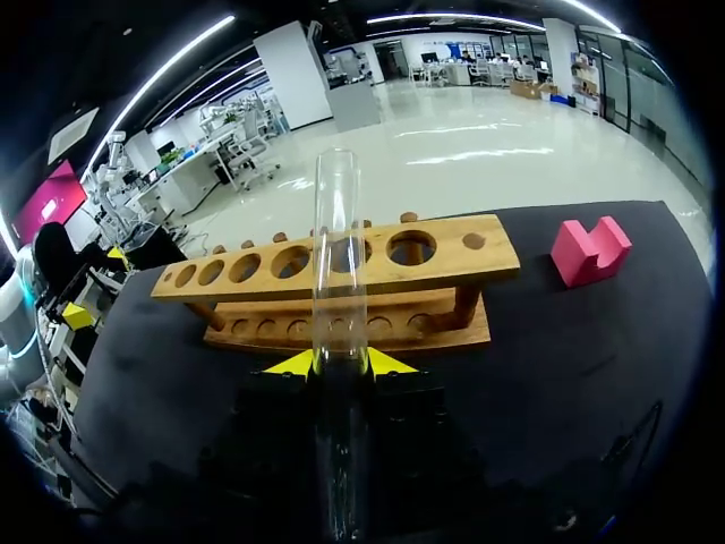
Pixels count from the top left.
By what amount is pixel (488,102) deeper than pixel (225,297)?
A. 11.97 m
B. 7.54 m
C. 4.75 m
D. 3.00 m
Answer:
D
In the actual world, pixel (264,334) is how far from pixel (309,90)?
A. 3.32 m
B. 2.25 m
C. 7.27 m
D. 4.91 m
Answer:
D
How distant is pixel (225,297) from pixel (488,102)?
A. 12.42 m
B. 7.91 m
C. 5.04 m
D. 3.21 m
Answer:
C
depth of pixel (201,181)
A. 1.45 m
B. 3.12 m
C. 0.31 m
D. 0.67 m
Answer:
B
Estimate how far from the lens pixel (185,109) is.
A. 9.31 m
B. 4.25 m
C. 0.89 m
D. 1.94 m
Answer:
B
